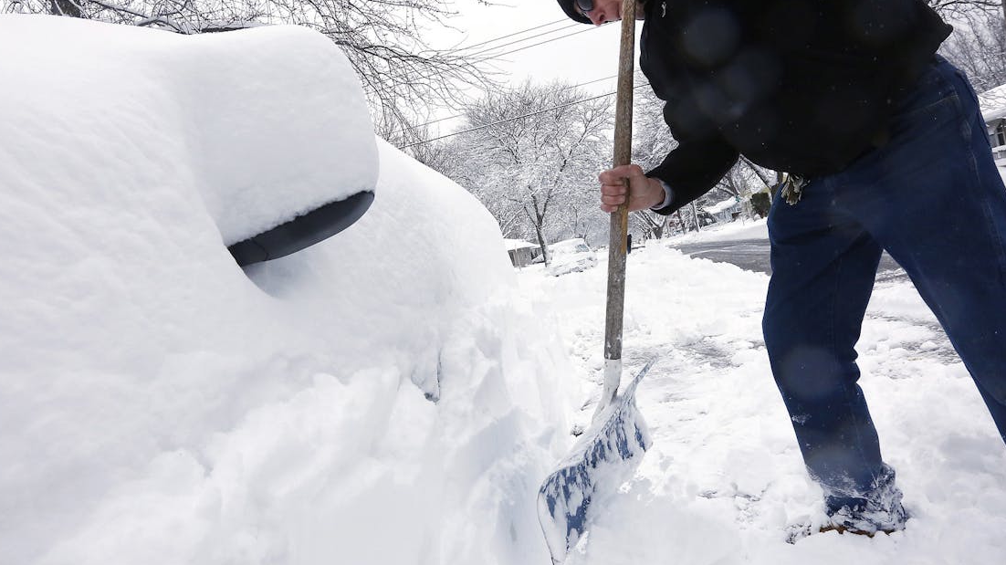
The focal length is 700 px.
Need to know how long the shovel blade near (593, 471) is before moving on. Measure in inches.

19.6 in

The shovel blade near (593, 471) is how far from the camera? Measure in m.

1.667 m

